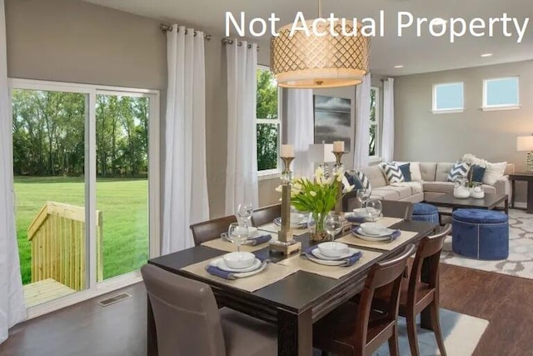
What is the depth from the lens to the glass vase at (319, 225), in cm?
252.5
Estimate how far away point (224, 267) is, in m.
1.974
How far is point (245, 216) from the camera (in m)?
2.348
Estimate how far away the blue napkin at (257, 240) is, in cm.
250.8
